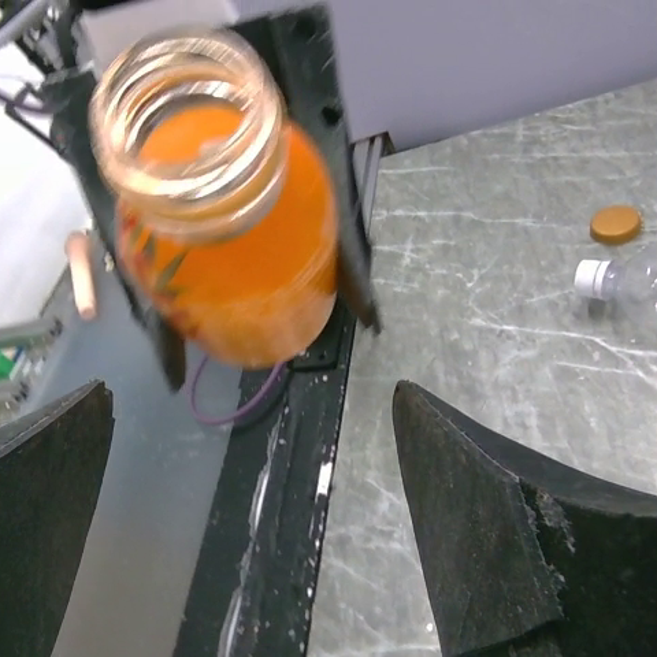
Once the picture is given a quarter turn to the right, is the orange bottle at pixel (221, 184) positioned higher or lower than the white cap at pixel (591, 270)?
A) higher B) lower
A)
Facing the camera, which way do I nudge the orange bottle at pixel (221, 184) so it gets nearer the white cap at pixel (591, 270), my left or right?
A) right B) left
B)
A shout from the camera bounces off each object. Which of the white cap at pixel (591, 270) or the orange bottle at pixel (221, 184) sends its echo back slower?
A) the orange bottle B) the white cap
B)
